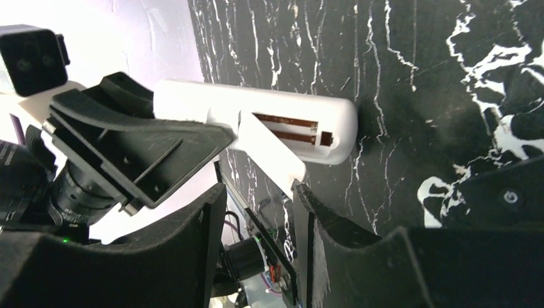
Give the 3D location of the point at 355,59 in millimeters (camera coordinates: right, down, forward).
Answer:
(50, -59, 168)

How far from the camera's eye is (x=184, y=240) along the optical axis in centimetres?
7.8

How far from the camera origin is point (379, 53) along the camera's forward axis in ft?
0.493

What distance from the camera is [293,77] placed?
244 millimetres

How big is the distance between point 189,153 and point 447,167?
0.506 feet

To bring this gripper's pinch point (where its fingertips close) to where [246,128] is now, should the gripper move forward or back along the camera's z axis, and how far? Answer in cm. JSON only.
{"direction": "forward", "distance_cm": 2.8}

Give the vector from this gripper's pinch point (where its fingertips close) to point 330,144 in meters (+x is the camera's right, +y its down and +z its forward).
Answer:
(0.045, -0.026, 0.027)

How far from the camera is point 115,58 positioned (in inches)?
22.09

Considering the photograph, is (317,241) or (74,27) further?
(74,27)

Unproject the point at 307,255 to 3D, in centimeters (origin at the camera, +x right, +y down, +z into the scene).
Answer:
(1.2, 3.3, 9.2)

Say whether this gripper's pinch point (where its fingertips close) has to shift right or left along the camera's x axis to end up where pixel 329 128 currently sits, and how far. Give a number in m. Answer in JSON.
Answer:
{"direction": "right", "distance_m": 0.043}

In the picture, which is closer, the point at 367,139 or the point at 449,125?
the point at 449,125

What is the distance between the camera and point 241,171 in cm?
51.3

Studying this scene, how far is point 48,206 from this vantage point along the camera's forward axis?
0.832 feet

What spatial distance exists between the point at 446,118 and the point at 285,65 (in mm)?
160

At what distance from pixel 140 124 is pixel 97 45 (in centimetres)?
47.9

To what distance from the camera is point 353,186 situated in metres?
0.204

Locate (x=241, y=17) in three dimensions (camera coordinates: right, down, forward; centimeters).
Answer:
(-3.6, -16.0, 31.9)

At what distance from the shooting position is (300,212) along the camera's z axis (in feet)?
0.367

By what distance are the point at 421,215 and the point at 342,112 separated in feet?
0.240

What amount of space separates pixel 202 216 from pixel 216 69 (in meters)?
0.438

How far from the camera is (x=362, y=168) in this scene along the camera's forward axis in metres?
0.189

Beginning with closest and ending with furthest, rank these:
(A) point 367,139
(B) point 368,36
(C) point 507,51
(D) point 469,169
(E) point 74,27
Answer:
(C) point 507,51, (D) point 469,169, (B) point 368,36, (A) point 367,139, (E) point 74,27

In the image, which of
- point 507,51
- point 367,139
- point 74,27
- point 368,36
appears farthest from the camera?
point 74,27

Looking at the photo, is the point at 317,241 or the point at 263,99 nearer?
the point at 317,241

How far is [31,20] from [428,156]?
0.663 m

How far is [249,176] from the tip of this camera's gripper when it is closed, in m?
0.323
